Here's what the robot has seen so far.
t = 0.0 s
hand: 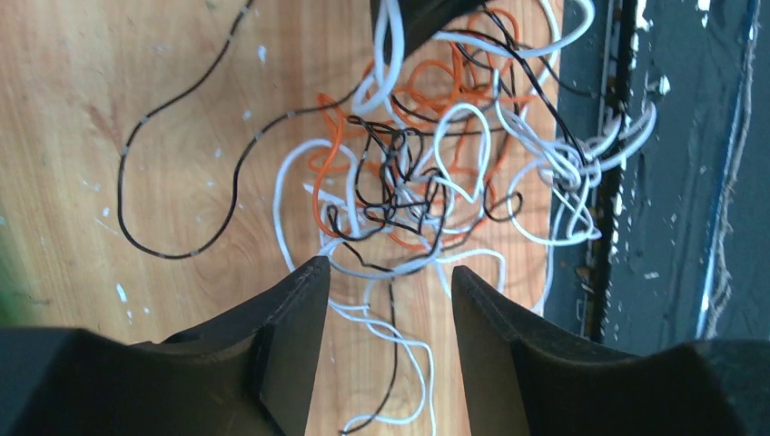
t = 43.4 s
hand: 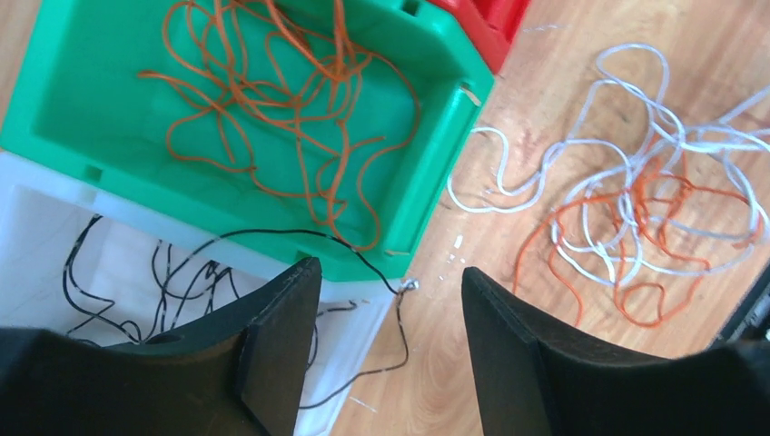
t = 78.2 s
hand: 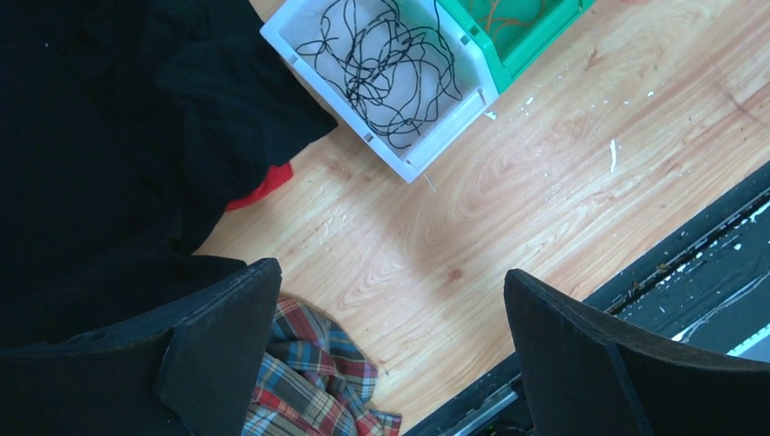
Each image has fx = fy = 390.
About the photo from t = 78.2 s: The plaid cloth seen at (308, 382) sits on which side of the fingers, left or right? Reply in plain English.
left
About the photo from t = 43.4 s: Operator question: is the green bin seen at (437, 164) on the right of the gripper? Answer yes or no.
yes
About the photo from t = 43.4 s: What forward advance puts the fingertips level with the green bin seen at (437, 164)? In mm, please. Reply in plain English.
The green bin seen at (437, 164) is 73 millimeters ahead.
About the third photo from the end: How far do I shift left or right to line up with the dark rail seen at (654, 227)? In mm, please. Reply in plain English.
Approximately 147 millimeters to the right.
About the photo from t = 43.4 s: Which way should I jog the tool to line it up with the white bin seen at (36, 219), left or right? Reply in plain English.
It's left for the white bin seen at (36, 219).
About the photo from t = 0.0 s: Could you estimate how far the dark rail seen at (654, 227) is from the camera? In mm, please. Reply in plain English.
It's about 218 millimeters away.
